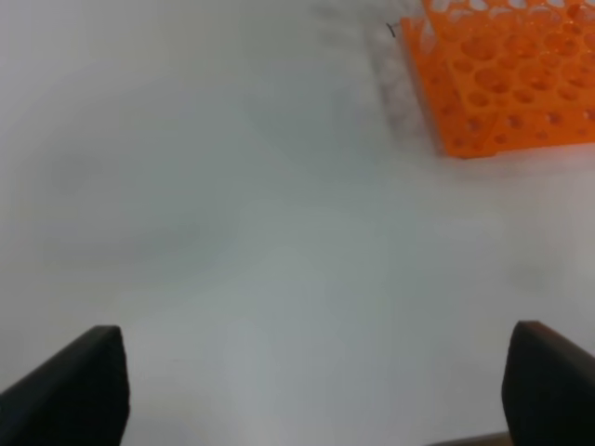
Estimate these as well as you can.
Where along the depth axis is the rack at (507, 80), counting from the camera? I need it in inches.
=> 17.5 in
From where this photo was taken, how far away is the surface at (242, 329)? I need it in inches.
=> 16.6 in
